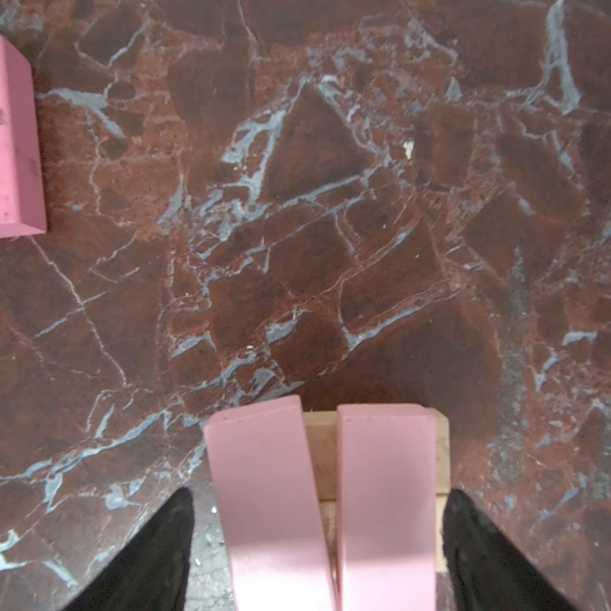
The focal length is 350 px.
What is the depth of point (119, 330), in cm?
13.0
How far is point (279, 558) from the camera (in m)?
0.101
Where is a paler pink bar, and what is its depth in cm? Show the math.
Position in the image: (386, 436)
Endpoints: (338, 507), (435, 507)
Span in the image = 435 - 338 = 97 px
Physical span ≈ 3.0 cm
Depth = focal length * physical span / span in the image = 350 * 3.0 / 97 = 10.8 cm
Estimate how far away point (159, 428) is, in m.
0.130
